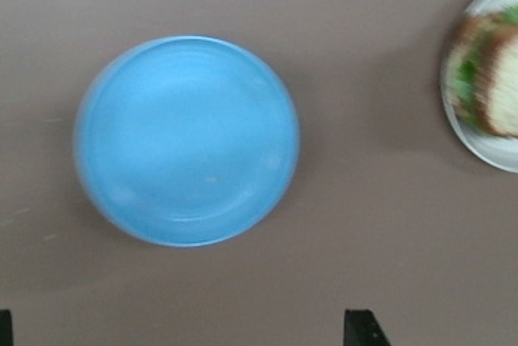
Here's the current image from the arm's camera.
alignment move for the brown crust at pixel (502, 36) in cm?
right 25.1; up 9.5

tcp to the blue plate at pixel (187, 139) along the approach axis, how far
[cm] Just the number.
37.0

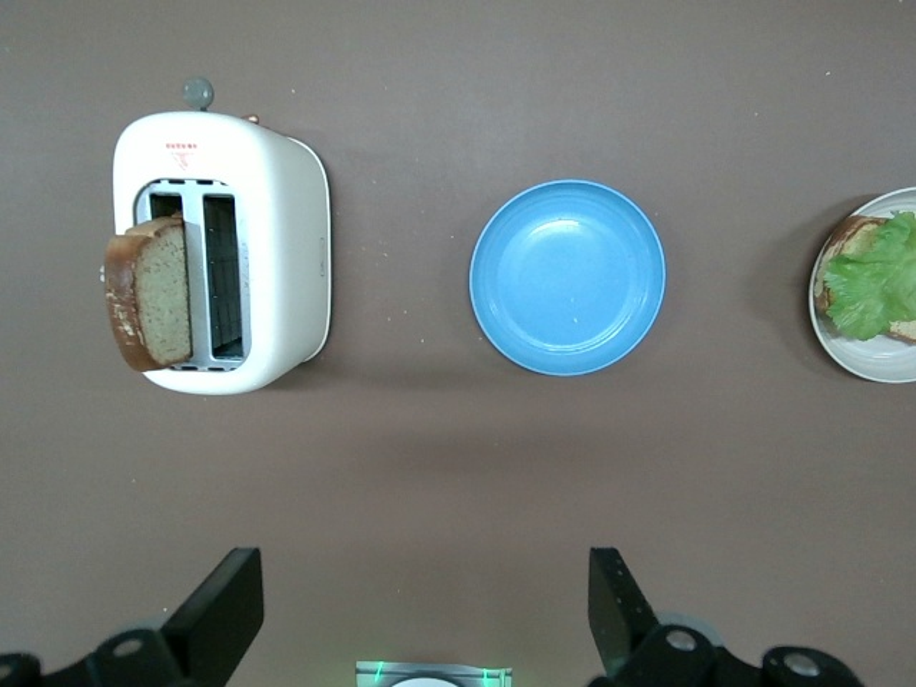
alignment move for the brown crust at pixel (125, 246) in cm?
left 21.6; up 11.3

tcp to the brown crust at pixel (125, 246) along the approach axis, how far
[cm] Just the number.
21.5

